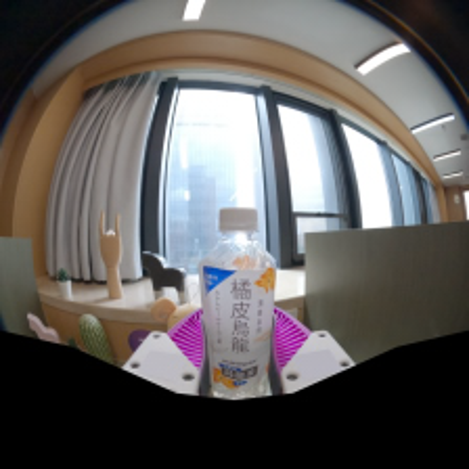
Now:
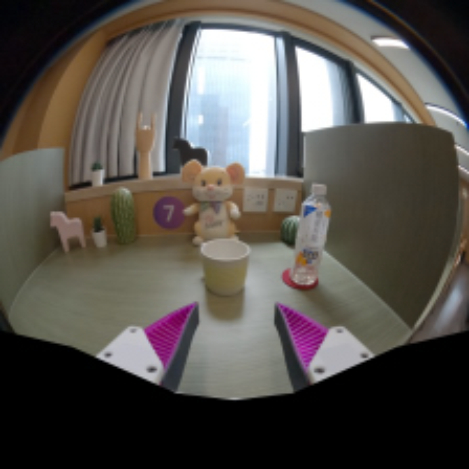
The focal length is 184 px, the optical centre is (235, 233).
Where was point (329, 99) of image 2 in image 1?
[318, 162]
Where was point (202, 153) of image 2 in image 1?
[176, 276]
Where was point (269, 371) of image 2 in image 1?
out of view
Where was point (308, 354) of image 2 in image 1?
on the gripper
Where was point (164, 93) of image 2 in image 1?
[135, 177]
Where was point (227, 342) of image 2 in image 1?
out of view
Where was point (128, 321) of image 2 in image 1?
out of view
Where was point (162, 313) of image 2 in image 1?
out of view
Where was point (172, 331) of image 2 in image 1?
on the gripper
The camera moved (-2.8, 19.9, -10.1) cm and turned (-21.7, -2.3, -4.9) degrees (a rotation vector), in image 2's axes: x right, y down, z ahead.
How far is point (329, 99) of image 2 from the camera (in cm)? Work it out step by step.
Match in image 1: (318, 162)
Lens distortion: too large to triangulate
Depth by eye ~ 106.2 cm
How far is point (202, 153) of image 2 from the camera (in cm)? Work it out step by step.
Match in image 1: (176, 276)
Lens distortion: too large to triangulate
Depth by eye ~ 60.8 cm
